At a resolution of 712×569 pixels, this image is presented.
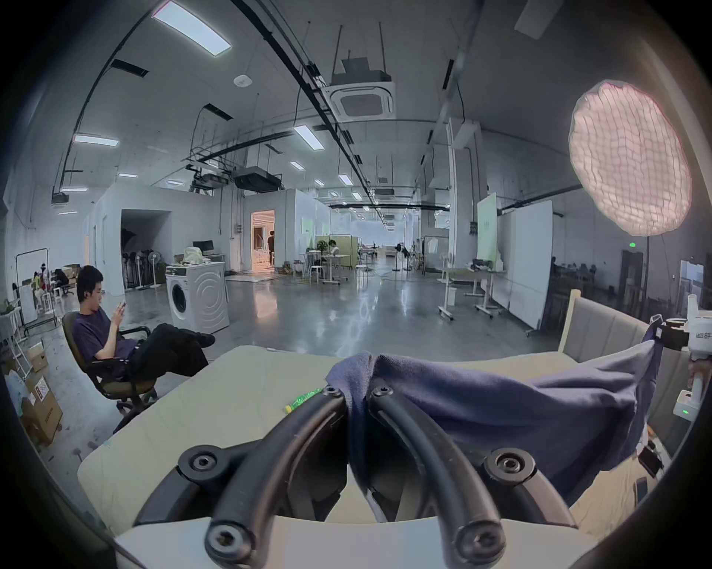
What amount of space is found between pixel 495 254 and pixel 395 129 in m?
5.052

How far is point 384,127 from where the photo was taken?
212.52 inches

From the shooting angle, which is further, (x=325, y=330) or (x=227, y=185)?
(x=227, y=185)

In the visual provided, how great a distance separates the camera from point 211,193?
6.120m

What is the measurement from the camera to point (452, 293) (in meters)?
3.585

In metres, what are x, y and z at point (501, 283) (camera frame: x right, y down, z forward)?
(2.770, -0.036, 3.431)

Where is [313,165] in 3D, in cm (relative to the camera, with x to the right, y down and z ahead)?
(-154.9, -435.0, 673.5)

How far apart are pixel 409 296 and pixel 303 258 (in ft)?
13.438

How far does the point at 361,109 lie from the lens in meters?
2.613

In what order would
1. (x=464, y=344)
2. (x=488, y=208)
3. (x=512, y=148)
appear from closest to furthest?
1. (x=464, y=344)
2. (x=488, y=208)
3. (x=512, y=148)

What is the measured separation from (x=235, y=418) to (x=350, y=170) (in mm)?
7859

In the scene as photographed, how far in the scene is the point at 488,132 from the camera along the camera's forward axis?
189.41 inches

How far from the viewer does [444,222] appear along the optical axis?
272.08 inches

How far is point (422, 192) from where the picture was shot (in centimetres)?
705.2

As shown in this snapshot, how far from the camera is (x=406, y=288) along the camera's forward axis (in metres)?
5.085

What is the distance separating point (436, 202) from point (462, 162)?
6.586ft

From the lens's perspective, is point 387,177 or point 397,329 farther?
point 387,177

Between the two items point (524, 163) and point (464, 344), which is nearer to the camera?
point (464, 344)

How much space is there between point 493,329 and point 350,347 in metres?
1.958

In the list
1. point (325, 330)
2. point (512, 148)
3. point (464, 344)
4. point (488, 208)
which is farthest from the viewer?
point (512, 148)

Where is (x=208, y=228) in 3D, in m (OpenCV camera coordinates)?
(-5.269, -2.037, 6.169)

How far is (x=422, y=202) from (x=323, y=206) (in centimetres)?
363.1

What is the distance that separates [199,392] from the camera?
2.096ft
